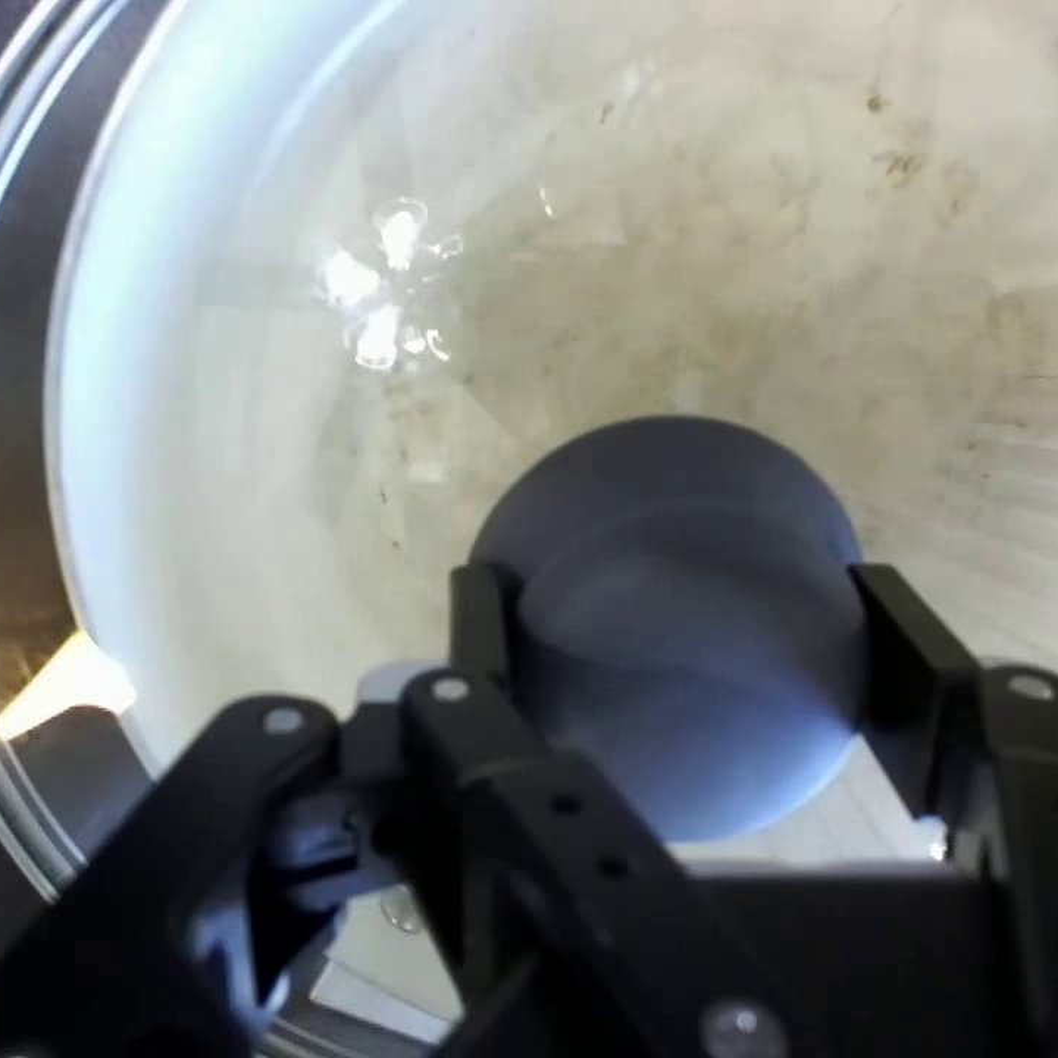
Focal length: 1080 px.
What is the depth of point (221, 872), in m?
0.094
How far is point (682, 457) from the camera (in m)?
0.170
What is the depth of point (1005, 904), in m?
0.088
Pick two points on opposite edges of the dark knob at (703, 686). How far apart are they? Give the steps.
Actual span: about 6.6 cm
Endpoints: (629, 421), (745, 833)
Apparent span = sqrt((745 - 629)^2 + (833 - 421)^2) = 428 px
